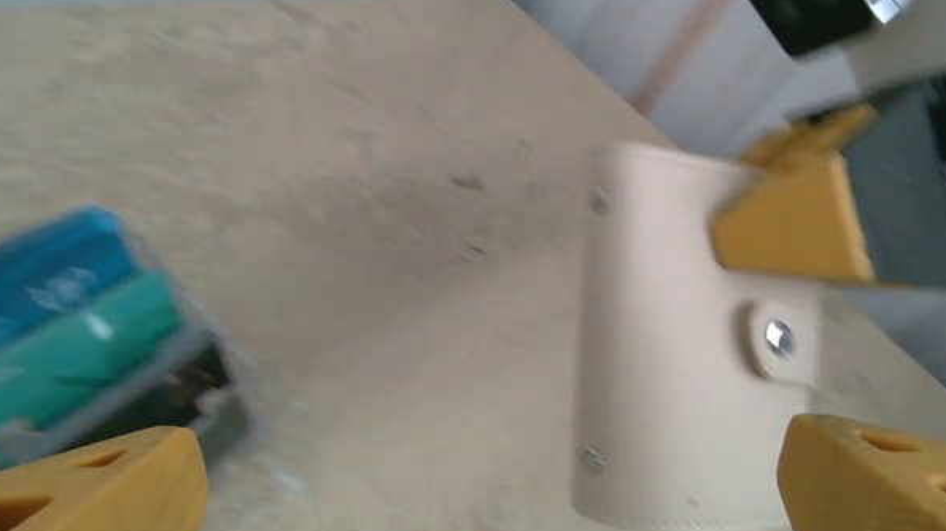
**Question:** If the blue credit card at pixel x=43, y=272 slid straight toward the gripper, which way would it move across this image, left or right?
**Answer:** Right.

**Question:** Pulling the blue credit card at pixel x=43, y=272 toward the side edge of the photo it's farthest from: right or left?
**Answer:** Right.

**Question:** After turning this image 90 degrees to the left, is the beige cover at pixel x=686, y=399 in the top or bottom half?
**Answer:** Top.

